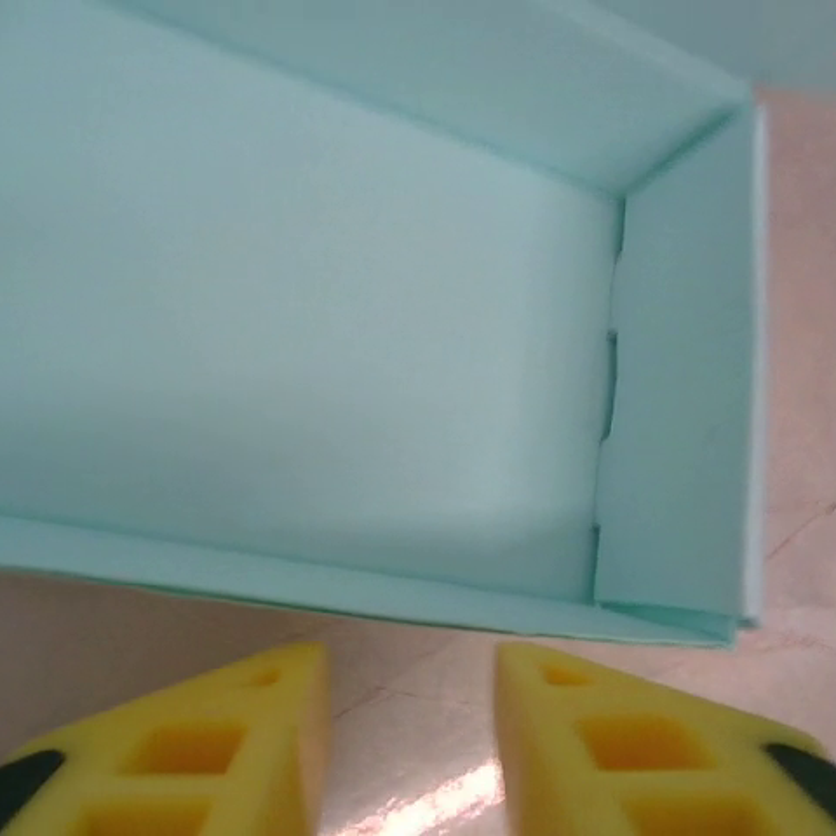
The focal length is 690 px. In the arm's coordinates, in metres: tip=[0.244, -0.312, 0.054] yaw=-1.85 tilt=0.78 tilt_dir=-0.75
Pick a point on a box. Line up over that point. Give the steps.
Box: at (342, 305)
Spot straight below the gripper: (327, 653)
Error right in the image ≈ 0.000 m
Error up in the image ≈ 0.068 m
Image right, in the arm's axes = (cos(yaw), sin(yaw)) = (cos(-1.85), sin(-1.85)) = (-0.276, -0.961)
Image up, in the arm's axes = (-sin(yaw), cos(yaw)) = (0.961, -0.276)
Move = error right × image right + error up × image up = 0.000 × (-0.276, -0.961) + 0.068 × (0.961, -0.276) = (0.065, -0.019) m
New position = tip + move = (0.244, -0.312) + (0.065, -0.019) = (0.309, -0.331) m
Length of the move = √(0.065² + (-0.019)²) = 0.068 m
Lined up before the move (within 0.02 m)? 0.068 ≥ 0.02, so no
